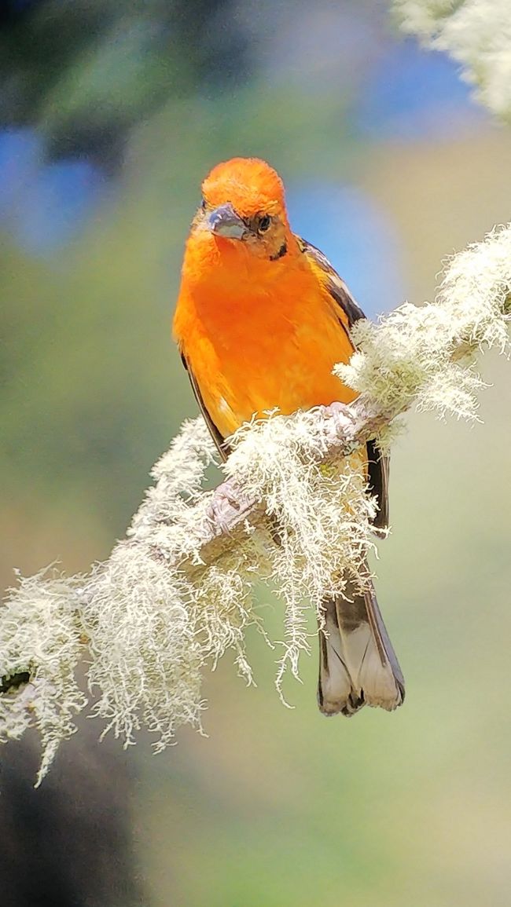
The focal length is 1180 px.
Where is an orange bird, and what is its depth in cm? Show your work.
Position in the image: (287, 367)
Edges: (218, 167), (373, 702)
Size in pixels = √((373 − 218)² + (702 − 167)²) = 557 px
Actual size ≈ 16.5 cm
Distance from the camera = focal length × actual size / size in pixels = 1180 × 16.5 / 557 = 35.0 cm
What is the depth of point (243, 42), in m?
0.38
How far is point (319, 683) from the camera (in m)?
0.35
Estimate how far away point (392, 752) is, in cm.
33.9
